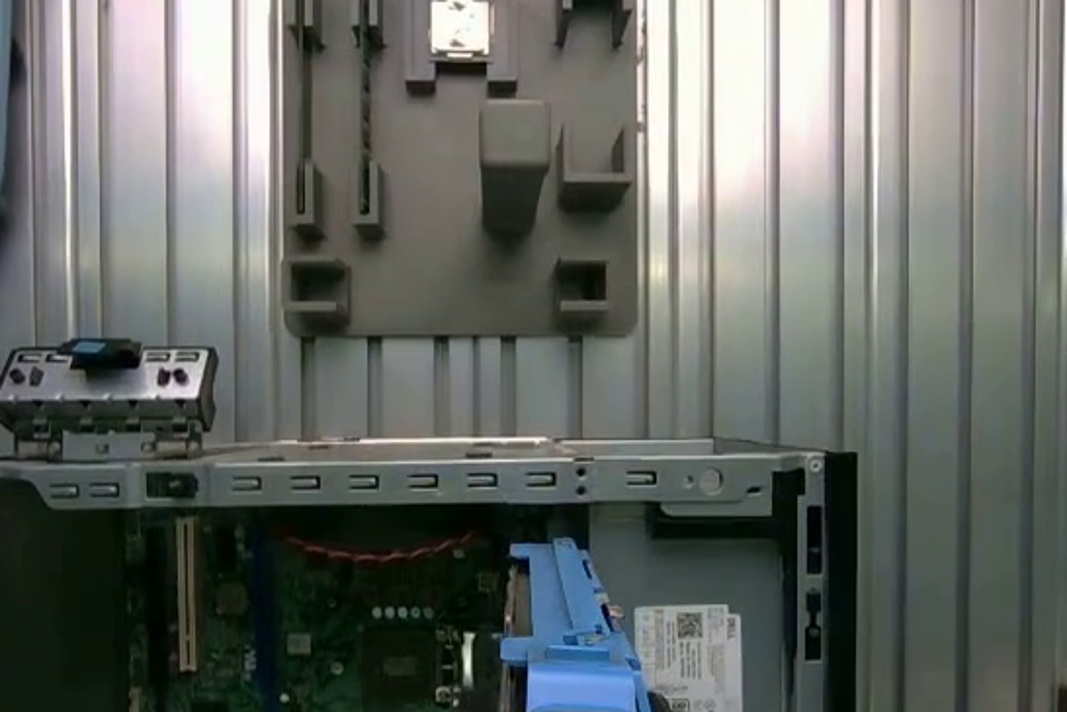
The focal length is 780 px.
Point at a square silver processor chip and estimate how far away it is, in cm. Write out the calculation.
Location: (458, 20)
Edges: (430, 29), (489, 29)
Span in pixels = 489 - 430 = 59 px
Physical span ~ 3.3 cm
Depth = focal length * physical span / span in pixels = 780 * 3.3 / 59 = 43.6 cm
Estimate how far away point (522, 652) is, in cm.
14.3
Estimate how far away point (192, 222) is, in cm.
45.7
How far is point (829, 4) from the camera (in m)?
0.46
